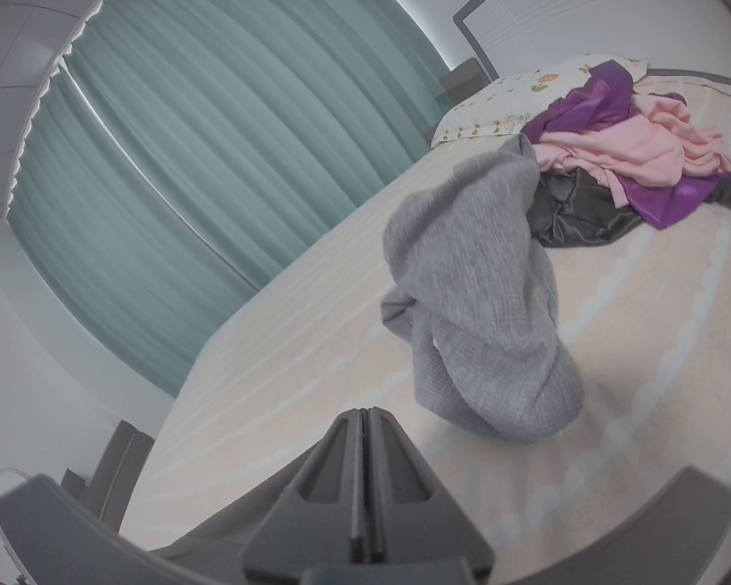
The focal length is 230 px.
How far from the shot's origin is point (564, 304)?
0.158 metres

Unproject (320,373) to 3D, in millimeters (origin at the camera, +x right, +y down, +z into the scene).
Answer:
(-61, 109, 303)

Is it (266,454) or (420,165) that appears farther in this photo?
(420,165)

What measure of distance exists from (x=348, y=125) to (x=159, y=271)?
4.967 ft

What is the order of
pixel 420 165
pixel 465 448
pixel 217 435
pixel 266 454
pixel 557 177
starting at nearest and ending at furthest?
pixel 465 448 → pixel 557 177 → pixel 266 454 → pixel 217 435 → pixel 420 165

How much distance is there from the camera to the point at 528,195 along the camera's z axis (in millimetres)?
171

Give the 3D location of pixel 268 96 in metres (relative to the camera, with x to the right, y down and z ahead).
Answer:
(-0.495, -1.010, 0.925)

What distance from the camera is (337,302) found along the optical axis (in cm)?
42.2

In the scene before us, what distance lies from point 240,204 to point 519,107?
130.8cm

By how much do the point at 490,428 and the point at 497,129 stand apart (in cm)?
71.1

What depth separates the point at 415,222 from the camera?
17.4 centimetres

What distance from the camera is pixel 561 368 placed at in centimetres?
9.7

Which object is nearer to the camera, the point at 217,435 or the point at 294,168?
the point at 217,435

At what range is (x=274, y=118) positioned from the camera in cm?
98.8

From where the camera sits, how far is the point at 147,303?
1.333 m

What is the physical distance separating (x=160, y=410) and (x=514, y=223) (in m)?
2.716

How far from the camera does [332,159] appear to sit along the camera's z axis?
1141mm

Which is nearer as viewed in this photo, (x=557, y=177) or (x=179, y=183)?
(x=557, y=177)

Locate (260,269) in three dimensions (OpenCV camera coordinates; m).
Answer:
(-0.637, -0.142, 1.337)

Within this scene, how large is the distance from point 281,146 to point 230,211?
1.505 ft

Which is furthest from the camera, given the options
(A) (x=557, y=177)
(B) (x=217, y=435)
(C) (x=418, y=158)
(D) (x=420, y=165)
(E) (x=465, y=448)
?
(C) (x=418, y=158)

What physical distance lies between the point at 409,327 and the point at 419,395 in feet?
0.297

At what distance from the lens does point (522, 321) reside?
0.107 m
